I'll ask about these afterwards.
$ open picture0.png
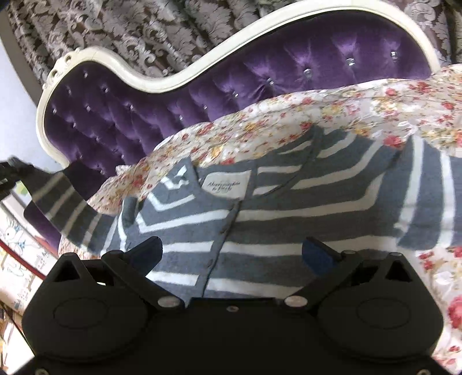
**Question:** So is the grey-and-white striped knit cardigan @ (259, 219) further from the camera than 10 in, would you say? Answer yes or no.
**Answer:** No.

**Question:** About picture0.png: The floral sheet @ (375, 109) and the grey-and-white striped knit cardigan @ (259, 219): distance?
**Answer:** 9.2 in

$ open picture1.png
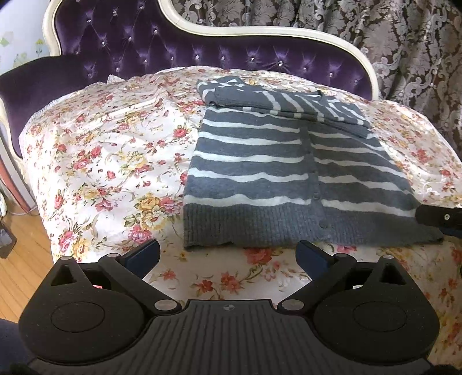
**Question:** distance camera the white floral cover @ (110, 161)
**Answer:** It's about 10.2 in away.

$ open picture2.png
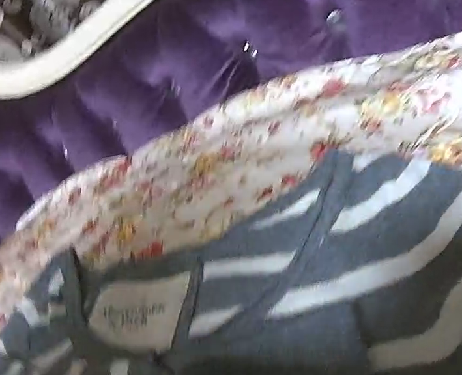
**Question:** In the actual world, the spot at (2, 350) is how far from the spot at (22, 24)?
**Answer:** Roughly 17.3 in in a straight line.

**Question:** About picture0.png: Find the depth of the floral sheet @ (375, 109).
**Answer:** About 9.8 in.

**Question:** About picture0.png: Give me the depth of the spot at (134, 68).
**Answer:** Roughly 21.4 in from the viewpoint.

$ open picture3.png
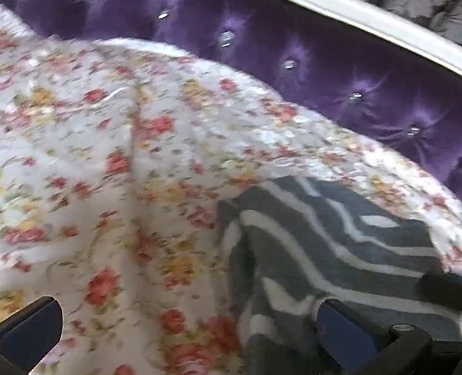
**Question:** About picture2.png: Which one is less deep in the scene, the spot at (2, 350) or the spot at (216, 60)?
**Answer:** the spot at (2, 350)

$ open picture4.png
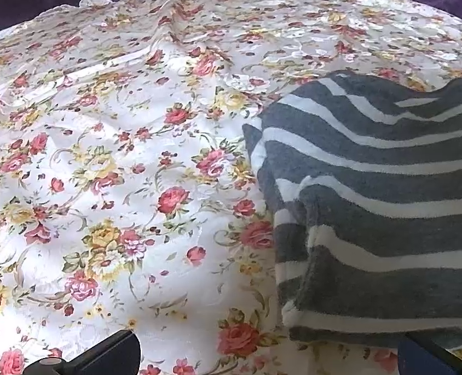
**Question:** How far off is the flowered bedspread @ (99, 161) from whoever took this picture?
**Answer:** I'd say 12.8 in.

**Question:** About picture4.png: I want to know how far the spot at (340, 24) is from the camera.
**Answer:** Looks like 20.0 in.

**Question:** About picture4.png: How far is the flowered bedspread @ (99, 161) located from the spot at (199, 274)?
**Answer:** approx 5.9 in

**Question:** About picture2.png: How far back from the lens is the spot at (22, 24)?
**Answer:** The camera is 22.9 in from the spot at (22, 24).

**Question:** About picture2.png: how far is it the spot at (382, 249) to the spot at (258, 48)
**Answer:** ~11.2 in

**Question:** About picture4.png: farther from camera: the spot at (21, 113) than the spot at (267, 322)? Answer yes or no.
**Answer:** Yes.

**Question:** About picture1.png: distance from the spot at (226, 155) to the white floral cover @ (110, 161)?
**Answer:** Around 6.2 in.

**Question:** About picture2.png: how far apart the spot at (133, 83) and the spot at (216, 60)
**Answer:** Roughly 4.0 in in a straight line.

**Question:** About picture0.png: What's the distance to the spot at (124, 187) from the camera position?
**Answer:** Depth: 20.2 in.

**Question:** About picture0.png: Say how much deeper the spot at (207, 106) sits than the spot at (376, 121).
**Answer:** 11.1 in behind.

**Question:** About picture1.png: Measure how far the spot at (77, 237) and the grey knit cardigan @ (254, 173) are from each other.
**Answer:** Straight line: 7.9 in.

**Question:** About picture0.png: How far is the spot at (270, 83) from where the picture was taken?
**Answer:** The depth is 16.1 in.

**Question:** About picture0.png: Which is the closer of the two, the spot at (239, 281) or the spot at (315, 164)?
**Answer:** It's the spot at (239, 281).

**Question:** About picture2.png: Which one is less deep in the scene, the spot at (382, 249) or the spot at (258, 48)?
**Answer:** Looks like the spot at (382, 249).

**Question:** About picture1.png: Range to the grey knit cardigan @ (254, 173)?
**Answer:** Depth: 9.2 in.

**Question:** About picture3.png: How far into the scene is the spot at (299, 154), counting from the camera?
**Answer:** Around 16.7 in.

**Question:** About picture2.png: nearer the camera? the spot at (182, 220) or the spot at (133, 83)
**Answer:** The spot at (182, 220) is nearer the lens.

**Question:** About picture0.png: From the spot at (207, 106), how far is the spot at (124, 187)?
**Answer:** Straight line: 11.8 in.

